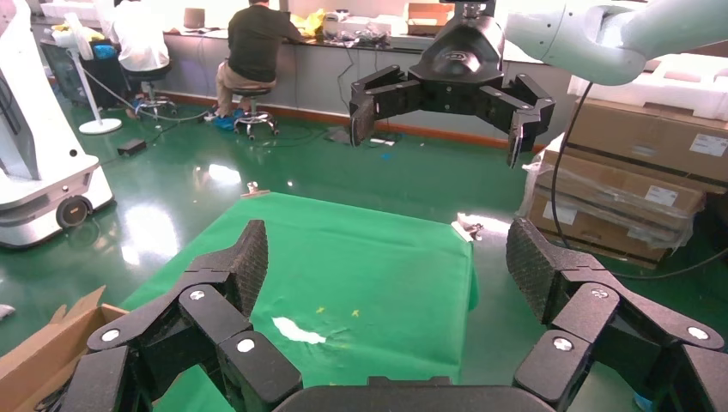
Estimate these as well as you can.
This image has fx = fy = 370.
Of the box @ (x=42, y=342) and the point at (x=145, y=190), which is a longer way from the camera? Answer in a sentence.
Seen from the camera, of the box @ (x=42, y=342) and the point at (x=145, y=190) the further one is the point at (x=145, y=190).
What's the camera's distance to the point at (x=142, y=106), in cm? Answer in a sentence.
From where the picture was taken, the point at (x=142, y=106) is about 374 cm away.
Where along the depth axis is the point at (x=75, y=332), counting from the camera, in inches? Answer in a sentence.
Measured from the camera, the point at (x=75, y=332) is 22 in away.
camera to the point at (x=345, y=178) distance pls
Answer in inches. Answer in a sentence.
From where the picture was taken, the point at (x=345, y=178) is about 109 in away.
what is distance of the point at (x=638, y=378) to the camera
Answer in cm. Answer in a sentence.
The camera sees the point at (x=638, y=378) at a depth of 10 cm.
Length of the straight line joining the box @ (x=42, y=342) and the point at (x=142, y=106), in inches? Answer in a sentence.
Measured in 3D, the distance from the box @ (x=42, y=342) to the point at (x=142, y=106) is 152 in.
